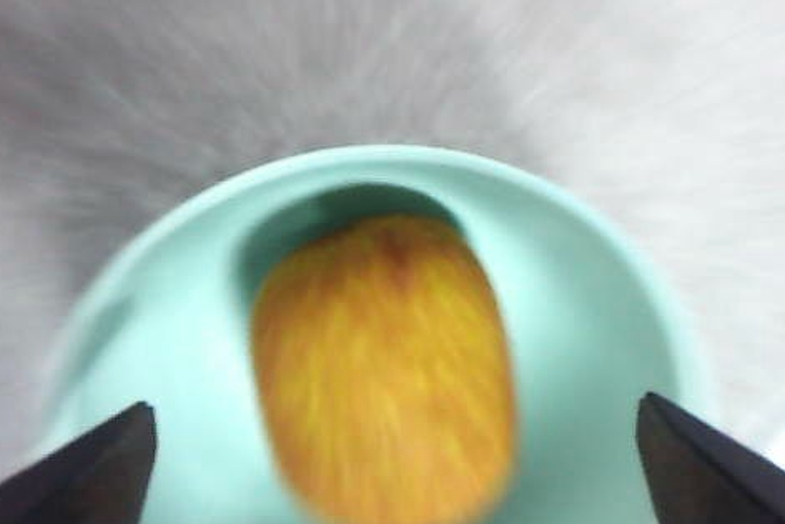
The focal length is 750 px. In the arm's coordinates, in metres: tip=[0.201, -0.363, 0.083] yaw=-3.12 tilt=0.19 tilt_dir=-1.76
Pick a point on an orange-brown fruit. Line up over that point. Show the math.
Orange-brown fruit: pixel (386, 378)
Where the gripper would land: (401, 376)
Gap right in the image ≈ -0.003 m
Gap up in the image ≈ 0.000 m
Image right, in the arm's axes = (cos(yaw), sin(yaw)) = (cos(-3.12), sin(-3.12)) = (-1.000, -0.022)
Image up, in the arm's axes = (-sin(yaw), cos(yaw)) = (0.022, -1.000)
Move = gap right × image right + gap up × image up = -0.003 × (-1.000, -0.022) + 0.000 × (0.022, -1.000) = (0.003, 0.000) m
Goal = tip + move = (0.201, -0.363) + (0.003, 0.000) = (0.204, -0.363) m
Distance to move = √(0.003² + 0.000²) = 0.003 m
Lined up already (within 0.02 m)? 0.003 < 0.02, so yes
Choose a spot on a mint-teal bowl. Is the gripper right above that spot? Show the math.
Mint-teal bowl: pixel (587, 476)
Where the gripper would land: (401, 376)
Gap right in the image ≈ 0.049 m
Gap up in the image ≈ -0.045 m
Image right, in the arm's axes = (cos(yaw), sin(yaw)) = (cos(-3.12), sin(-3.12)) = (-1.000, -0.022)
Image up, in the arm's axes = (-sin(yaw), cos(yaw)) = (0.022, -1.000)
Move = gap right × image right + gap up × image up = 0.049 × (-1.000, -0.022) + (-0.045) × (0.022, -1.000) = (-0.050, 0.044) m
Goal = tip + move = (0.201, -0.363) + (-0.050, 0.044) = (0.151, -0.319) m
Distance to move = √((-0.050)² + 0.044²) = 0.067 m
Lined up (within 0.02 m)? 0.067 ≥ 0.02, so no
